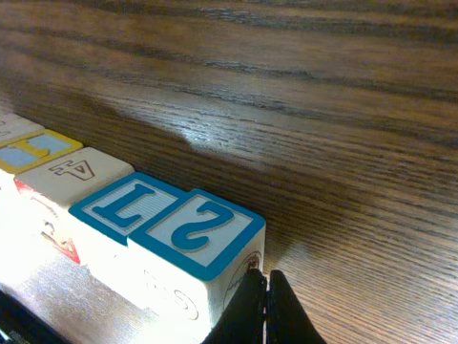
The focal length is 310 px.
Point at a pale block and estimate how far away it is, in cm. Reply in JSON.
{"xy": [54, 184], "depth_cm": 10.8}
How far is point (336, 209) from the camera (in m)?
0.08
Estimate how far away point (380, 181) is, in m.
0.07
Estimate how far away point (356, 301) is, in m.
0.10
